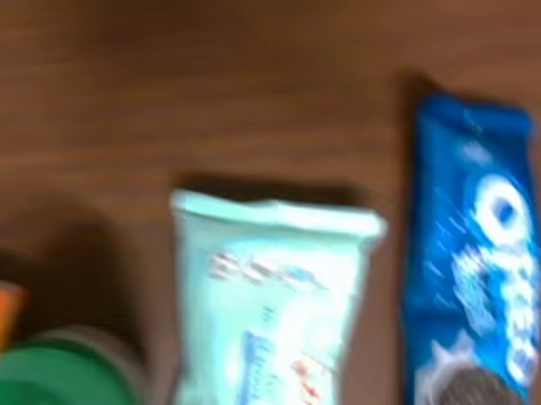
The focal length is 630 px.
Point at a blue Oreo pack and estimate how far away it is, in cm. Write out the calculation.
Pixel: (470, 308)
Opposite edges: (403, 328), (539, 332)
Size in the image = √((539 - 403)² + (332 - 328)²) = 136 px
Real size ≈ 5.6 cm
Distance from the camera = focal length × real size / size in the image = 630 × 5.6 / 136 = 25.9 cm
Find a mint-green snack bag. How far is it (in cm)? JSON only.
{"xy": [269, 254], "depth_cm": 26.1}
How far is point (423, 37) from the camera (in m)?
0.289
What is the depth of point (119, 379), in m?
0.204
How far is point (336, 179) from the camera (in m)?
0.289
